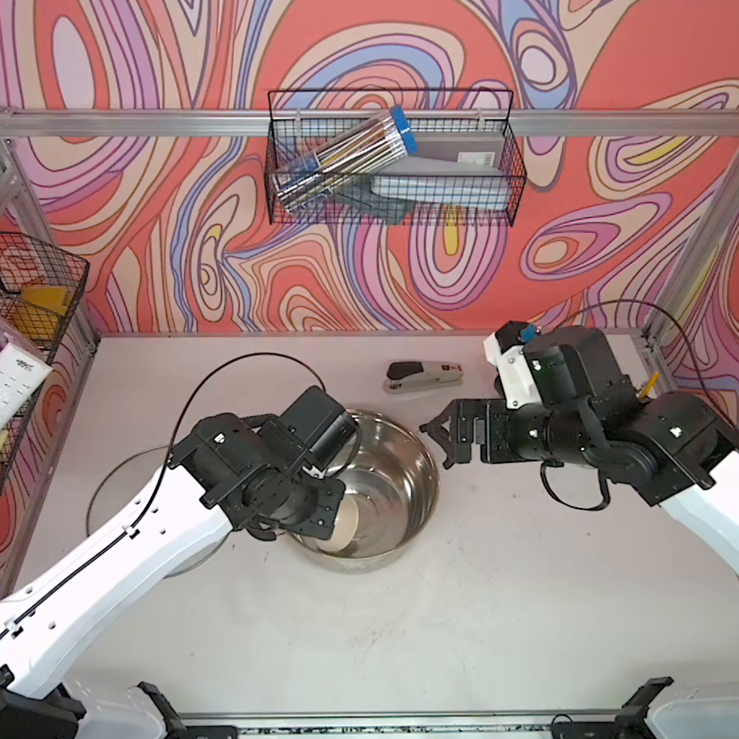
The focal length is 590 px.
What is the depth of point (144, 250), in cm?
110.7
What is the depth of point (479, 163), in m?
0.91
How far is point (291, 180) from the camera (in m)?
0.82
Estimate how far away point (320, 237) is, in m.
1.10
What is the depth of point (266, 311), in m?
1.22
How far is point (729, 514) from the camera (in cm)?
42.8
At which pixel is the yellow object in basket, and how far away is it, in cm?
(38, 312), 79.0 cm
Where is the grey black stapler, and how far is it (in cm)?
(401, 376), 110.3 cm
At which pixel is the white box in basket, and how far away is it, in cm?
(459, 169), 90.0 cm
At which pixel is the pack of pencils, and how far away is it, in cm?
(389, 138), 79.1 cm
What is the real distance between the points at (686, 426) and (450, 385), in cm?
67.5
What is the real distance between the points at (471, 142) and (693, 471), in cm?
63.9
